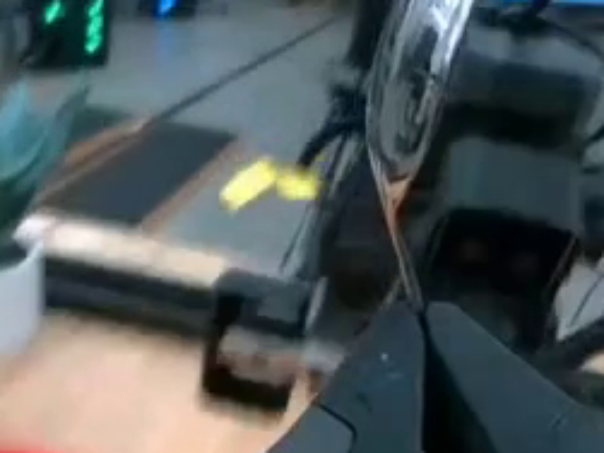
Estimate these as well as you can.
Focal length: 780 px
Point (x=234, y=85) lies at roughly 188.8 inches from the camera.
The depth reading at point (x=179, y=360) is 25.9 inches.
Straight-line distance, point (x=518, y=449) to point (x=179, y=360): 24.1 inches.
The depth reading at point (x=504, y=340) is 10.8 inches.
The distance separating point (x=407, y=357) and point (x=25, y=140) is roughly 22.2 inches.
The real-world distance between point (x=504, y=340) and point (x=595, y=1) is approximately 43.8 inches.
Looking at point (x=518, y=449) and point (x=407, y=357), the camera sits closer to point (x=518, y=449).
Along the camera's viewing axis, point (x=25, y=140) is 23.6 inches out.
